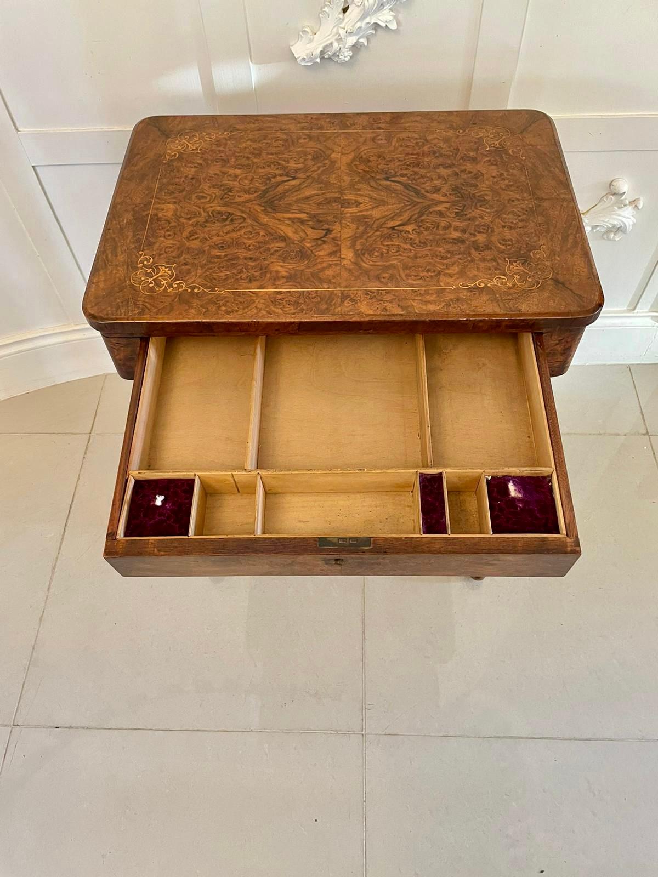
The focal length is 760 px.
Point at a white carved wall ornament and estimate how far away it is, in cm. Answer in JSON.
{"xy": [613, 211], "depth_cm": 112.7}
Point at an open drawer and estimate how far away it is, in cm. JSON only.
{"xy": [343, 460], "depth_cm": 88.8}
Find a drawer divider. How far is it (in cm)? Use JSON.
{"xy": [255, 403], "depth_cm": 88.0}
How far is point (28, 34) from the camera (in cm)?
92.0
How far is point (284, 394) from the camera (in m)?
0.929
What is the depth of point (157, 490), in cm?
81.9
